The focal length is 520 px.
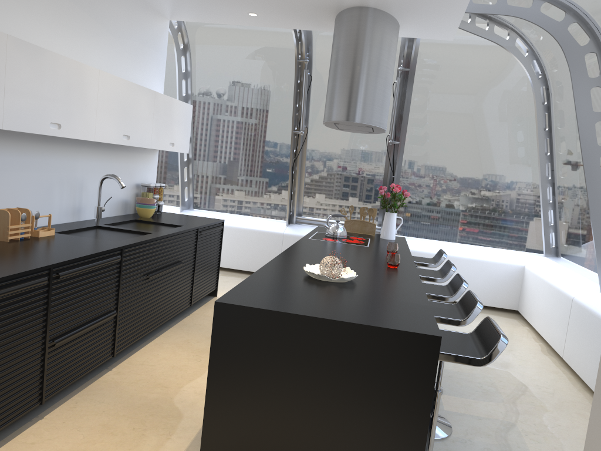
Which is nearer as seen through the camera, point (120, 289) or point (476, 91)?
point (120, 289)

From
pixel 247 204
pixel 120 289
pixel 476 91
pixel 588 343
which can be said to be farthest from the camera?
pixel 247 204

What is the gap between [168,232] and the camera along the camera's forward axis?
167 inches

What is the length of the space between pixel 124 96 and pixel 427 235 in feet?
14.6

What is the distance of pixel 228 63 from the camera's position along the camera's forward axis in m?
6.73

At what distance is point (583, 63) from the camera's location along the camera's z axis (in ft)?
14.7

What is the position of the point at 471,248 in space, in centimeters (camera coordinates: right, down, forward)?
(223, 30, 678)

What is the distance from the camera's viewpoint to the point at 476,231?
6.94 m

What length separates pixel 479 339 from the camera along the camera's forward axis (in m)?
2.54

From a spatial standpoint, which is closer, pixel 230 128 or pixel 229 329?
pixel 229 329

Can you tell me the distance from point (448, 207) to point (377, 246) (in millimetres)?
2400

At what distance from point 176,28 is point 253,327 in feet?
16.9

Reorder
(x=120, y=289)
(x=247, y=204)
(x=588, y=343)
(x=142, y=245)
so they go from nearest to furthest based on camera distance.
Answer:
(x=120, y=289)
(x=142, y=245)
(x=588, y=343)
(x=247, y=204)

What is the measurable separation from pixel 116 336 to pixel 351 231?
302cm

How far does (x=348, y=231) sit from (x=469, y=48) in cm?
253

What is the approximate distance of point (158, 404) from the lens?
10.2 feet

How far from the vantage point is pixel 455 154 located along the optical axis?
21.7 ft

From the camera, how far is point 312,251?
163 inches

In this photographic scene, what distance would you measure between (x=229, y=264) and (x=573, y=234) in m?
4.29

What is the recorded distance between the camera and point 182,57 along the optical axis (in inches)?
267

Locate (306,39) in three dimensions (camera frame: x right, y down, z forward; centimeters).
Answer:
(7, -222, 621)

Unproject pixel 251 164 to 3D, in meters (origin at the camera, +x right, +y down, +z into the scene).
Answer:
(-0.68, -0.84, 7.19)

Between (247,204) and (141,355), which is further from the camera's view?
(247,204)
